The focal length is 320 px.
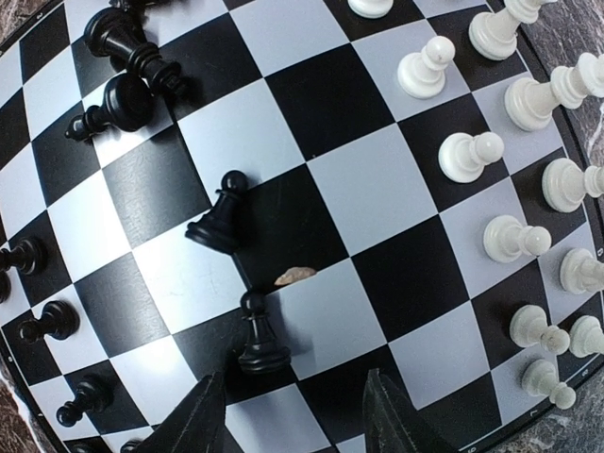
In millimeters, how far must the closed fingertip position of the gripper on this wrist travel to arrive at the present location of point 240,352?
22

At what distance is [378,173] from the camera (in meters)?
0.096

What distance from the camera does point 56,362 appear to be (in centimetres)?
10.4

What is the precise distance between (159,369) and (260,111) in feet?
0.311

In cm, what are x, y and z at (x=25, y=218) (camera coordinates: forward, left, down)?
(10.3, 11.1, -0.4)

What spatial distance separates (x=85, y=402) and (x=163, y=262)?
0.216 ft

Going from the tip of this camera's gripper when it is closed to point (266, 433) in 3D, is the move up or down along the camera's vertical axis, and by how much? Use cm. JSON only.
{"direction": "down", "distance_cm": 2.3}

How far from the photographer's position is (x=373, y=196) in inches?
3.78

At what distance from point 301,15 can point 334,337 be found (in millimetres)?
108

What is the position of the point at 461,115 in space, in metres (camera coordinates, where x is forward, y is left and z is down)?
(0.093, -0.056, -0.037)

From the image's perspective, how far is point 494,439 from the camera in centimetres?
9.7

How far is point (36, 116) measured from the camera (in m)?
0.101

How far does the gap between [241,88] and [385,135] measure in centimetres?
4.8

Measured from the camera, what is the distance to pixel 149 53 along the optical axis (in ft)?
0.286

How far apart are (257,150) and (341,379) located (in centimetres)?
7.9

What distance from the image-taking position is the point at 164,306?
0.100 m

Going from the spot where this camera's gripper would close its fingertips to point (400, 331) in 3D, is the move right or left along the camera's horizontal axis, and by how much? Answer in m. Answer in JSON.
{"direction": "right", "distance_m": 0.034}

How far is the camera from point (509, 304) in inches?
3.73

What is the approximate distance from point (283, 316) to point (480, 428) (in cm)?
9.4

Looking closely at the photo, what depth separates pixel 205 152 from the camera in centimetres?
9.8

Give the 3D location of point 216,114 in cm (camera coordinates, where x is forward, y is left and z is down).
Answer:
(9.8, 2.5, -3.6)

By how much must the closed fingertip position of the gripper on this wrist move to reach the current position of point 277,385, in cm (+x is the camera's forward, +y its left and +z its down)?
(0.6, 0.5, 0.1)
